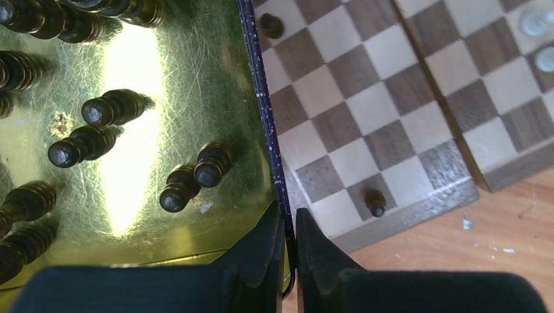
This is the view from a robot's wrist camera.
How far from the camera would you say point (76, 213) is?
Maybe 17.3 centimetres.
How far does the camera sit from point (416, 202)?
Approximately 25.5 centimetres.
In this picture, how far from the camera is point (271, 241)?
Around 9.7 centimetres.
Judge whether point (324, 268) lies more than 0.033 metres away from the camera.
yes
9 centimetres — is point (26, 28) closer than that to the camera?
no
